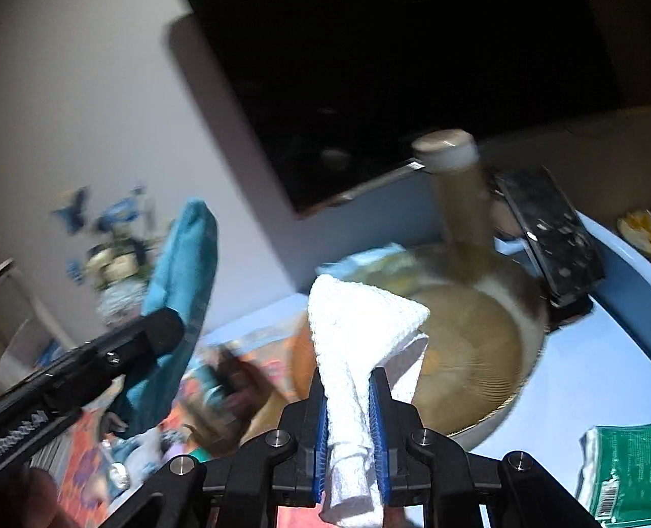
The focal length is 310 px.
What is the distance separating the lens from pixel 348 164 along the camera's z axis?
391 millimetres

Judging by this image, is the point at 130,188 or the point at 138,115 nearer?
the point at 138,115

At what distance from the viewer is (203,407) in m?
0.229

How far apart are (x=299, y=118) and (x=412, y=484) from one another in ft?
1.272

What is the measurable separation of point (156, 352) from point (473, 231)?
1.172 feet

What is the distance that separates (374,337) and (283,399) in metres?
0.139

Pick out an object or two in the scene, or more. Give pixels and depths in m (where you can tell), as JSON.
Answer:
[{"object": "black box", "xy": [549, 237], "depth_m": 0.272}, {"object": "light blue table", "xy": [645, 323]}, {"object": "round woven basket", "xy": [473, 343], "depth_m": 0.320}, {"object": "white knitted cloth", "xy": [361, 323], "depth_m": 0.133}, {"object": "flowered tablecloth", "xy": [82, 449]}, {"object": "pale lid", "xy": [449, 154], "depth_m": 0.308}]

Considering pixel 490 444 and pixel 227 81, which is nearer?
pixel 490 444

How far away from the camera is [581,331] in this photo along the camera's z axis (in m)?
0.252

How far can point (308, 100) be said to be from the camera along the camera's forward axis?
1.154ft

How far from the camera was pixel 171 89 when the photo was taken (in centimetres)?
41.5

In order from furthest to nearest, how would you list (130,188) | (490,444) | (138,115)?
(130,188)
(138,115)
(490,444)

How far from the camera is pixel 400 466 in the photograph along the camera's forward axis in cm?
6.5

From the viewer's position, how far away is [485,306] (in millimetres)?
352

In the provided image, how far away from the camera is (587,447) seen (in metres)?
0.153

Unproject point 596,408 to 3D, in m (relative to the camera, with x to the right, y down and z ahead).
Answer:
(0.246, 0.124, 0.179)

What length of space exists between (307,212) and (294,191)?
3.6 cm

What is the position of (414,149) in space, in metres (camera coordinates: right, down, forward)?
(0.104, -0.138, 0.344)
